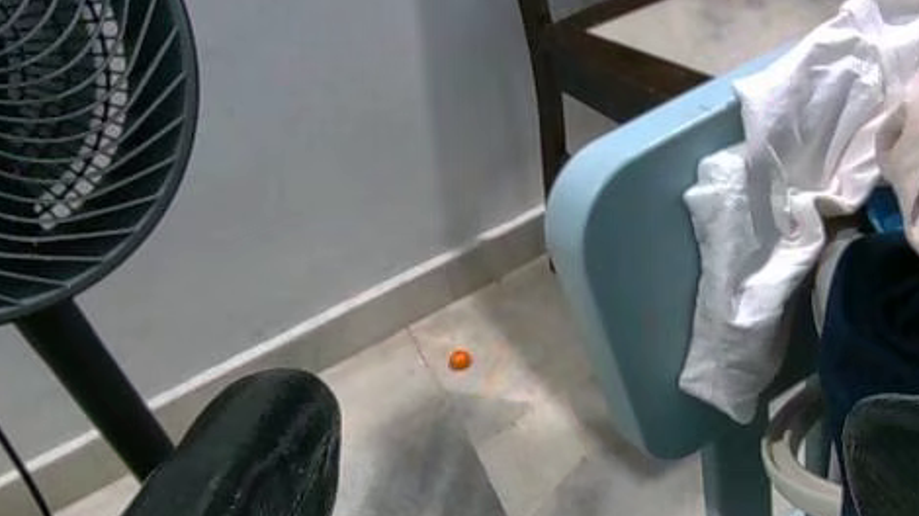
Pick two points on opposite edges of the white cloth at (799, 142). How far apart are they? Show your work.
True size ≈ 6.6 cm
Endpoints: (741, 105), (870, 186)
Size in the image = √((870 − 741)² + (186 − 105)²) = 152 px
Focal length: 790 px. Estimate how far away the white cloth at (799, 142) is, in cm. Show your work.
Depth = focal length × true size ÷ size in the image = 790 × 6.6 ÷ 152 = 34.3 cm
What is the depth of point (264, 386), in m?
0.09
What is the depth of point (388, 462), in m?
1.10
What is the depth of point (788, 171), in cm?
34.1
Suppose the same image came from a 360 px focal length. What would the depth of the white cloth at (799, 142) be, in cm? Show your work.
Depth = focal length × true size ÷ size in the image = 360 × 6.6 ÷ 152 = 15.6 cm
